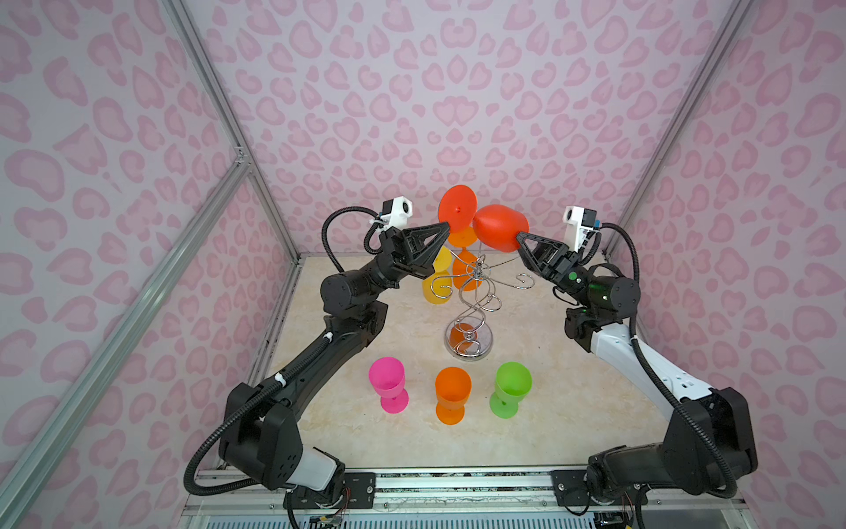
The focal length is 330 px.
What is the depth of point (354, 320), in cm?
57.0
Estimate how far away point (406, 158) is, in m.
0.984
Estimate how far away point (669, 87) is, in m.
0.833
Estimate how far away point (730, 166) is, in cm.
76.8
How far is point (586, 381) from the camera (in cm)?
91.5
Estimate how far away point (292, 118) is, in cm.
88.8
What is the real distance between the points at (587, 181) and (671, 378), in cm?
74.7
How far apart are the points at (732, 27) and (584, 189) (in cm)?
46.3
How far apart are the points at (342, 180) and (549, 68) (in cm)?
64.8
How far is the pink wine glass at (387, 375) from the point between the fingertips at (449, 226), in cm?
43.4
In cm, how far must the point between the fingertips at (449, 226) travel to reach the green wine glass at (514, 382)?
47.0
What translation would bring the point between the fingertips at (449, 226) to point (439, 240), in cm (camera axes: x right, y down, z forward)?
-1.5, 2.2, -0.4
